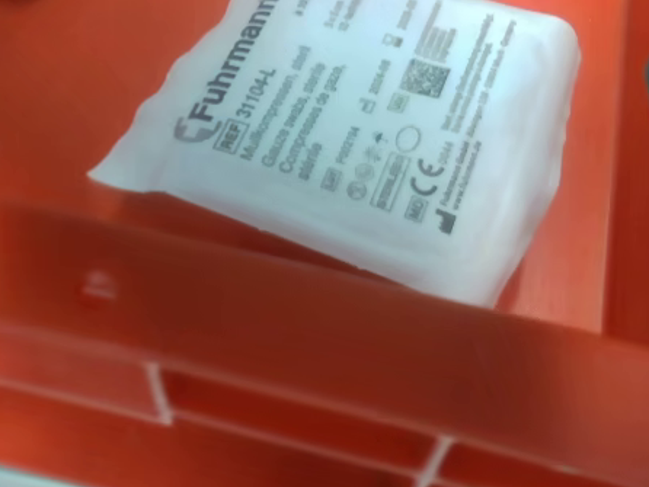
Give the depth of pixel (x=575, y=233) relative to the camera. I need it in centimeters.
Answer:
19.7
Give the depth of pixel (x=134, y=99) relative to the camera. I need it in centimeters.
Answer:
20.7
Give the depth of pixel (x=275, y=21) relative to the camera. I need it in centimeters.
Answer:
18.5
Give the depth of pixel (x=594, y=21) relative to the camera. I need it in centimeters.
Answer:
22.8
Give the depth of pixel (x=386, y=25) relative to the camera. I need it in centimeters.
Answer:
18.5
Give the depth of pixel (x=272, y=288) relative to the camera. I need it in centimeters.
Answer:
9.9
Depth estimate for pixel (x=120, y=372), please. I need it in centimeters.
Answer:
10.7
need distance pixel (x=272, y=288) to pixel (x=120, y=372)
I need it in centimeters.
Answer:
2.3
